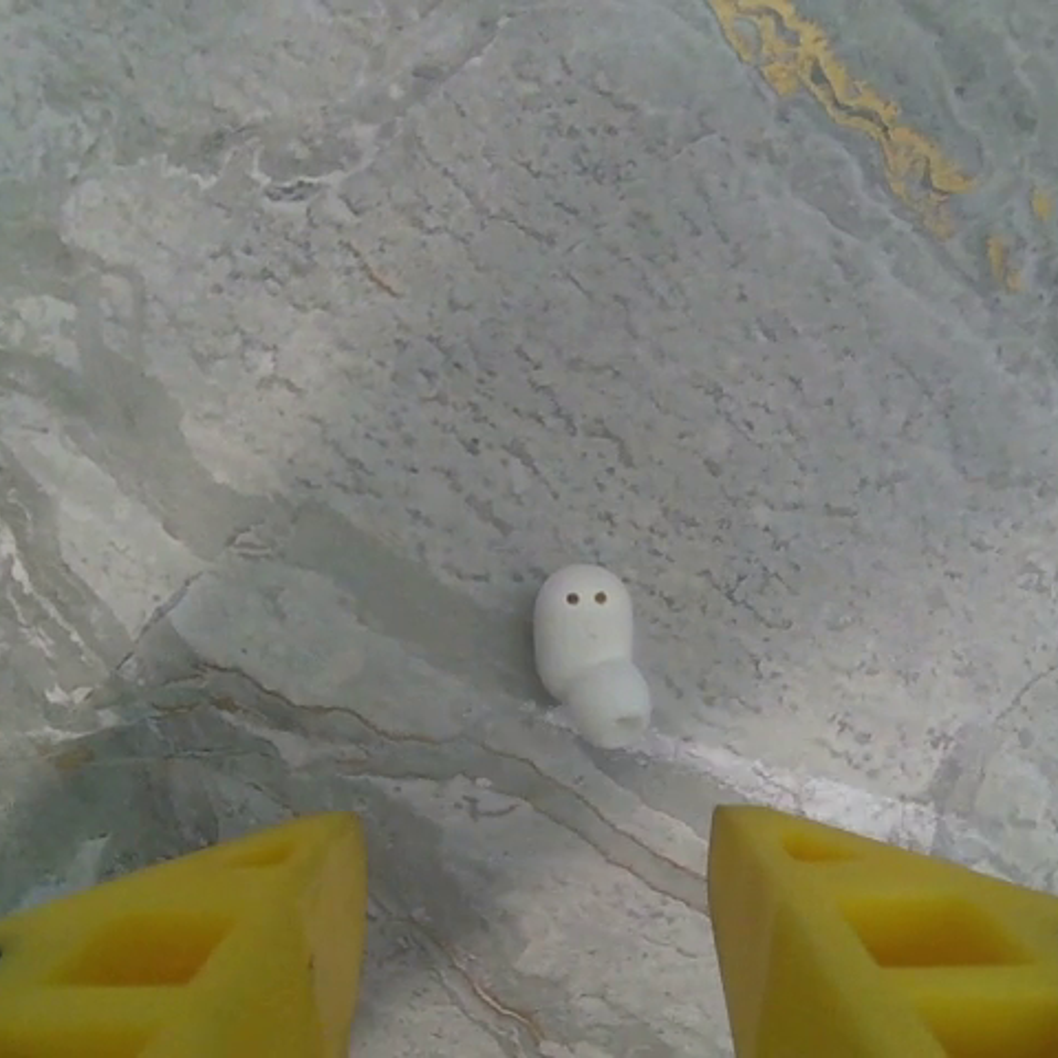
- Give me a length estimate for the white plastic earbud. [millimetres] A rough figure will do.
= 28
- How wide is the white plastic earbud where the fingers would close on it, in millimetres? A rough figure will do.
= 14
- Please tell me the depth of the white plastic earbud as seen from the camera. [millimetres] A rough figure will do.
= 130
